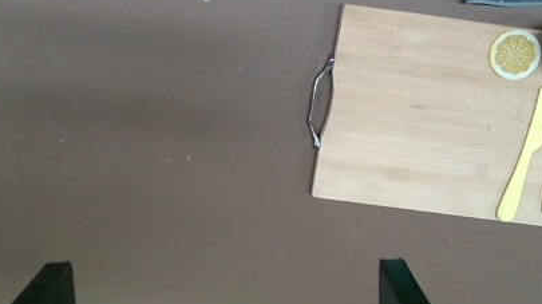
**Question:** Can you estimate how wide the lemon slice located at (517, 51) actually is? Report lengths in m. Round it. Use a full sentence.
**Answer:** The true width of the lemon slice located at (517, 51) is 0.06 metres.

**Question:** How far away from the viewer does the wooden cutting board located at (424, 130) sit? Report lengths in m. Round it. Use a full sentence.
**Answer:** In this image, the depth of the wooden cutting board located at (424, 130) is roughly 0.61 metres.

